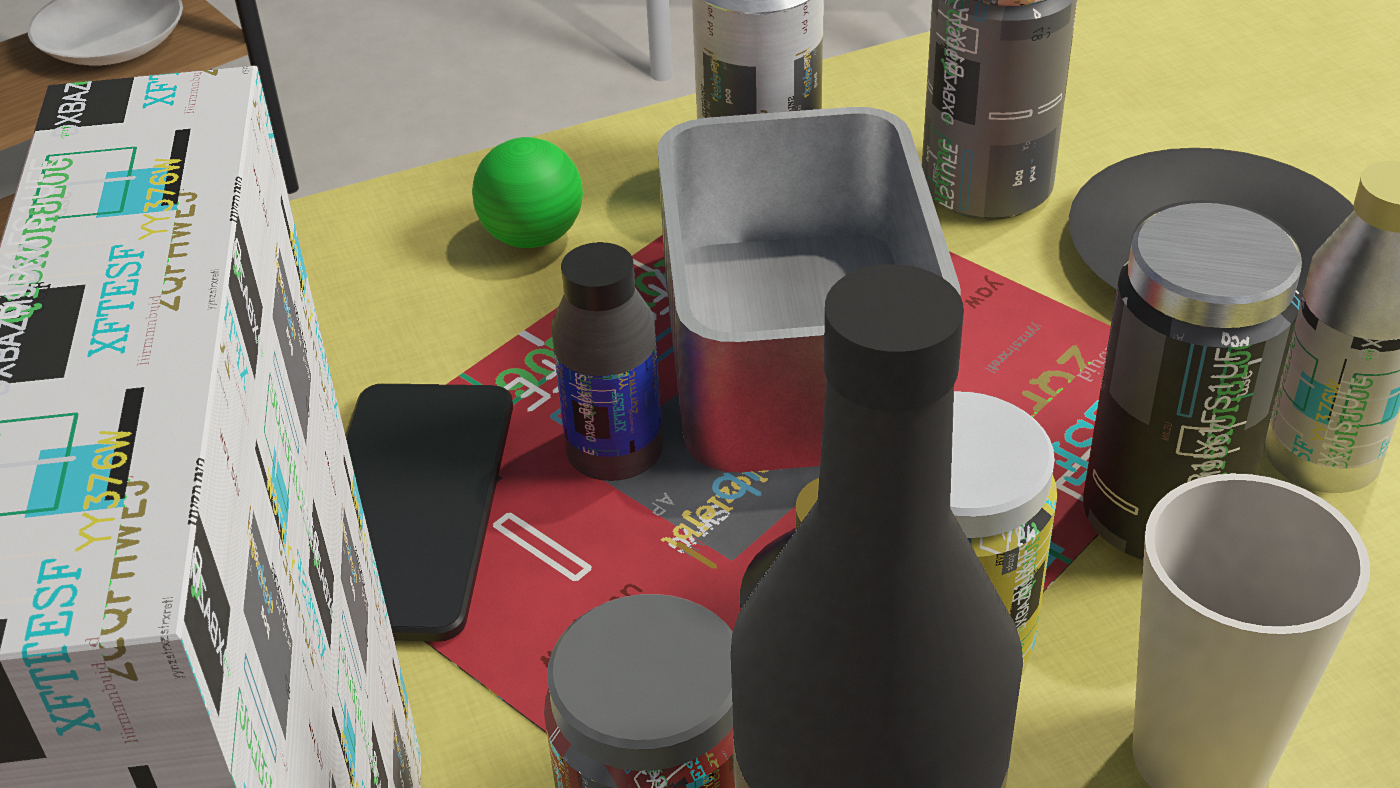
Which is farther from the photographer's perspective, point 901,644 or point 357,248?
point 357,248

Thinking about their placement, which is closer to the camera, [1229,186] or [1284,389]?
[1284,389]

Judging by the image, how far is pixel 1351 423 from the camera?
71.2cm

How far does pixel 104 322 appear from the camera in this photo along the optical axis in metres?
0.372

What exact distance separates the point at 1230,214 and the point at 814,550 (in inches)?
12.39

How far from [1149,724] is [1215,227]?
0.614ft

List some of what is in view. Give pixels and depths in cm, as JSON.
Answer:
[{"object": "bin", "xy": [778, 265], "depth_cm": 86.5}, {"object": "bottle", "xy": [606, 365], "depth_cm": 71.3}]

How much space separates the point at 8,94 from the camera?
1.818 meters

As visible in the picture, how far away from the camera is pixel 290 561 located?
0.421 m

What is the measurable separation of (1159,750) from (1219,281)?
0.559 feet

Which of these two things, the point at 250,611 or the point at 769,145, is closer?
the point at 250,611

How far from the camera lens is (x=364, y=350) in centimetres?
83.3

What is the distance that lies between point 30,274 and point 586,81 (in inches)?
71.88

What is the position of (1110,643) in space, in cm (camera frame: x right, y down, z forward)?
(16.4, 10.0, 68.2)

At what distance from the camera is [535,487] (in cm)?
75.7

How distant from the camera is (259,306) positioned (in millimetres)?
417

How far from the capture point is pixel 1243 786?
609 mm

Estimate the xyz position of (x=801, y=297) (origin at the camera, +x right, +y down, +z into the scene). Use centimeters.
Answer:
(5.0, -4.8, 84.5)
